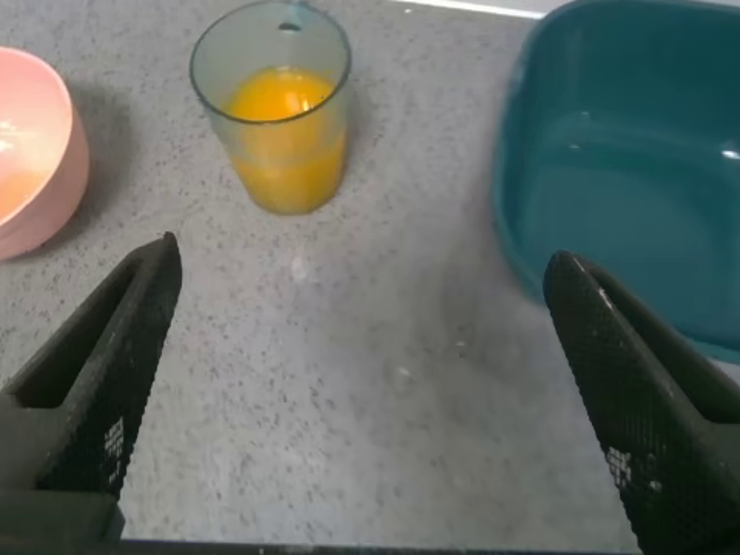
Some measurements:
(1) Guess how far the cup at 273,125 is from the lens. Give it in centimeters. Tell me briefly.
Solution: Close to 24.3 cm.
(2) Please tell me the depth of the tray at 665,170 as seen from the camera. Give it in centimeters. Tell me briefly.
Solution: About 36.1 cm.
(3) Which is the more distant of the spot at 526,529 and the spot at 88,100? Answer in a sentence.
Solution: My answer is the spot at 88,100.
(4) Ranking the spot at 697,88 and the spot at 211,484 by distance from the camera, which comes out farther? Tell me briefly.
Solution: the spot at 697,88
